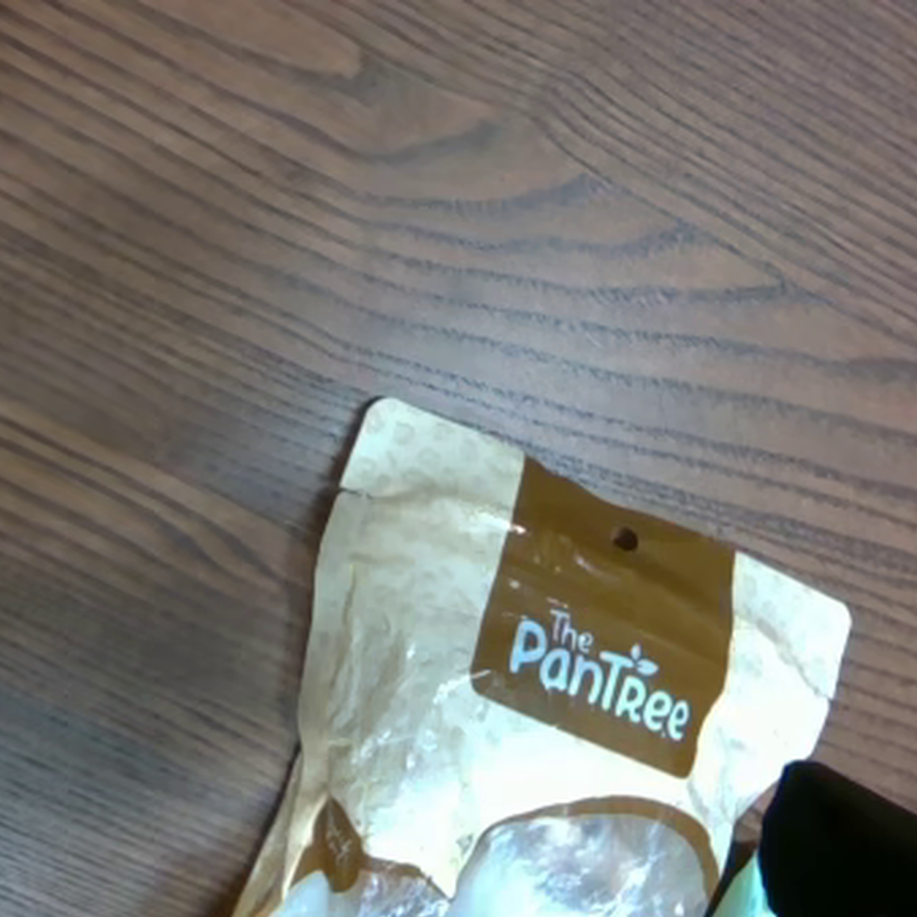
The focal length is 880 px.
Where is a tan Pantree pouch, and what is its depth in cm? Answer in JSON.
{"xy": [573, 666], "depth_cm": 21.4}
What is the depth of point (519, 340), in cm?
23.8
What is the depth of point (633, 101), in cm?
23.6
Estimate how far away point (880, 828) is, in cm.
7.7
